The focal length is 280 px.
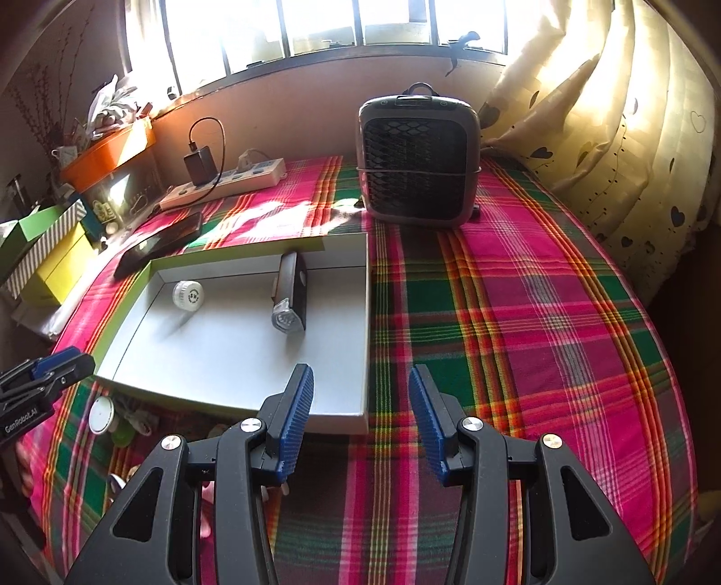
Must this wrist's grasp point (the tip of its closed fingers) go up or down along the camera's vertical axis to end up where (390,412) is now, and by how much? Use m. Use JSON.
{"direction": "down", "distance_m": 0.030}

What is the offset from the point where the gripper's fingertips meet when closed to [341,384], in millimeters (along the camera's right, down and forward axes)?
(-12, 16, 41)

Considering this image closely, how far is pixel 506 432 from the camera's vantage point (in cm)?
13.6

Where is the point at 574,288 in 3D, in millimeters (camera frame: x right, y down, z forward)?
(202, -12, 202)

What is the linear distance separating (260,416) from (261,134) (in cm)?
58.6

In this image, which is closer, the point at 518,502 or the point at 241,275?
the point at 518,502

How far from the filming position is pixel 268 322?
211 millimetres

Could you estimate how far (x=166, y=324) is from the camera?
0.727ft

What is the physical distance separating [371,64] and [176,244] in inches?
17.69

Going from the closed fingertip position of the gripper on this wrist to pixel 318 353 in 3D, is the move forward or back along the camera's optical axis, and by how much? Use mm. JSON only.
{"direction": "forward", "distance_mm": 58}

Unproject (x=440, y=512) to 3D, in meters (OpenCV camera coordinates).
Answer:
(0.044, 0.112, 0.111)

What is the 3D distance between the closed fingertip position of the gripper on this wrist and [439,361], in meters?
0.07

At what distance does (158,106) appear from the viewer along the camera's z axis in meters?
0.41

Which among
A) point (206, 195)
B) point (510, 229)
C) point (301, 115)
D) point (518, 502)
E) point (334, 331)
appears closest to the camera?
point (518, 502)

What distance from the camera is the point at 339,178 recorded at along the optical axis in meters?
0.40

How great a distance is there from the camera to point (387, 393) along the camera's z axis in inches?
6.48

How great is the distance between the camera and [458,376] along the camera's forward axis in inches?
6.53

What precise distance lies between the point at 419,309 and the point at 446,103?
7.12 inches

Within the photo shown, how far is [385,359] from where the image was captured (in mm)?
181

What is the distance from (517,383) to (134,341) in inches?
13.08

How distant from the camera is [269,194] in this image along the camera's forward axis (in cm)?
38.8

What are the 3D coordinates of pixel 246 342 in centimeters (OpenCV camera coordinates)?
(-8.6, 3.1, 19.9)

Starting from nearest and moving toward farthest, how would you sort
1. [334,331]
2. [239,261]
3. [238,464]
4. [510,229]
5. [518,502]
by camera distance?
1. [238,464]
2. [518,502]
3. [334,331]
4. [239,261]
5. [510,229]

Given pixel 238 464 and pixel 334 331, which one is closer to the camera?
pixel 238 464

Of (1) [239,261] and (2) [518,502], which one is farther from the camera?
(1) [239,261]

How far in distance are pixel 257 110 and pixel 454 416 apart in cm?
61.3

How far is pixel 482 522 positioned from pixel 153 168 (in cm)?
79.9
